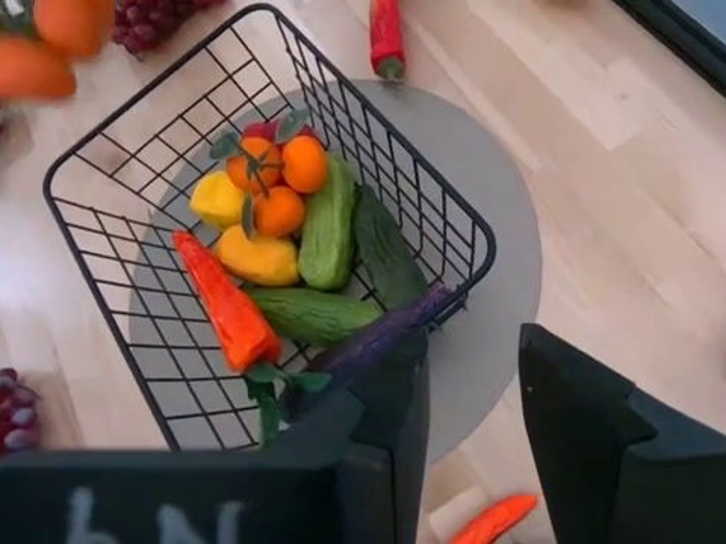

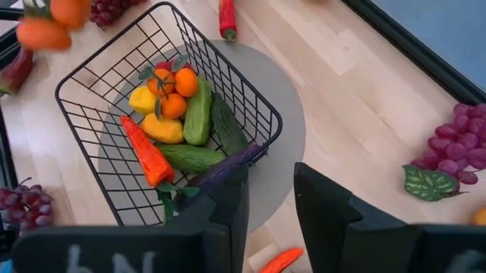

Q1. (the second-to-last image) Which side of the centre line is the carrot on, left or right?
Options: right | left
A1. left

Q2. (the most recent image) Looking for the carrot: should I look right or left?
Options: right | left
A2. left

